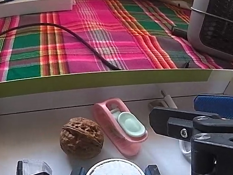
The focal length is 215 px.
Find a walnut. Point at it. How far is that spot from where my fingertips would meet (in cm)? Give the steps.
Where the fingertips would meet: pixel (113, 173), depth ≈ 13.1 cm
Walnut: pixel (82, 137), depth ≈ 13.6 cm
Ahead = object depth - fingertip depth = 13.6 - 13.1 = 0.5 cm
Right of the fingertips ≈ -2.0 cm
Down from the fingertips ≈ -2.2 cm
Distance = √(ahead² + right² + down²) = √(0.5² + (-2.0)² + (-2.2)²) = 3.0 cm
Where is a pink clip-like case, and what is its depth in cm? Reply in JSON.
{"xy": [121, 126], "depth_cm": 14.8}
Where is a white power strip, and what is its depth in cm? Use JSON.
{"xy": [6, 8], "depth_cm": 29.0}
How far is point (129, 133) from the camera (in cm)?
14.5
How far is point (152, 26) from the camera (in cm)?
32.3
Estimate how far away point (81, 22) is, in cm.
29.4
